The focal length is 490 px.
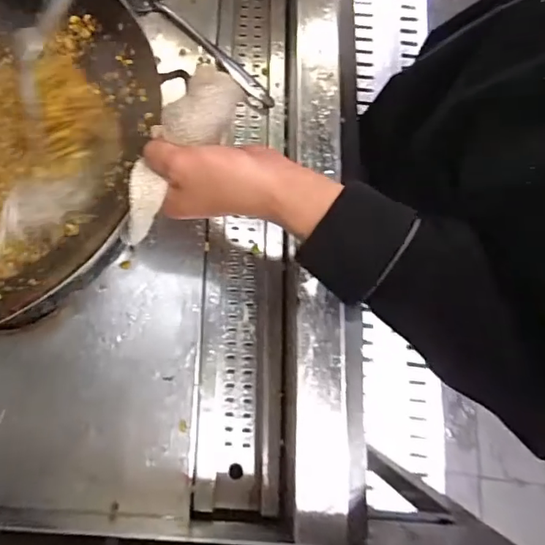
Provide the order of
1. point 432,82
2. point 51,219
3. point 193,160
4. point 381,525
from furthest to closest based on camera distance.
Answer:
1. point 381,525
2. point 432,82
3. point 51,219
4. point 193,160

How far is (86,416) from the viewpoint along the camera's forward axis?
0.557m

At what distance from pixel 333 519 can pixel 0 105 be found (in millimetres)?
532

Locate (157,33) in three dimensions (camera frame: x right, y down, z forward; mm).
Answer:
(-153, -320, 592)

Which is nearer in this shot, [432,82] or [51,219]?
[51,219]

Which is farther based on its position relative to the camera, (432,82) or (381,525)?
(381,525)

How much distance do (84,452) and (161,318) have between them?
160 millimetres

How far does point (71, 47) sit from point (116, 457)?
445 millimetres

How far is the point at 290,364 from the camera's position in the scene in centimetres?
63.9

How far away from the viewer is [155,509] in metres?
0.569

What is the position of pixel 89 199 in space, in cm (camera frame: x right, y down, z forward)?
(-16.9, -6.8, 42.7)

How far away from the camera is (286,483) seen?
1.975 ft

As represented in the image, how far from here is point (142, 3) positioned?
0.571 meters

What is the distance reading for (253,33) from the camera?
0.639 meters

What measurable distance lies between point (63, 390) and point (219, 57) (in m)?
0.446

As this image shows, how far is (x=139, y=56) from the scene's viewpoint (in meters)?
0.426

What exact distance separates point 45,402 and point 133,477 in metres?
0.122

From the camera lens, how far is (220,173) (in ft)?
1.112

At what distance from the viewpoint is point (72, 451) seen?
0.556 metres

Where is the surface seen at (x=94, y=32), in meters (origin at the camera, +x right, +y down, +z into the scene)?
(-0.183, -0.248, 0.446)

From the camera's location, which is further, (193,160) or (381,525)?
(381,525)

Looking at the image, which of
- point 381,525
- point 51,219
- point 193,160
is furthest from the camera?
point 381,525
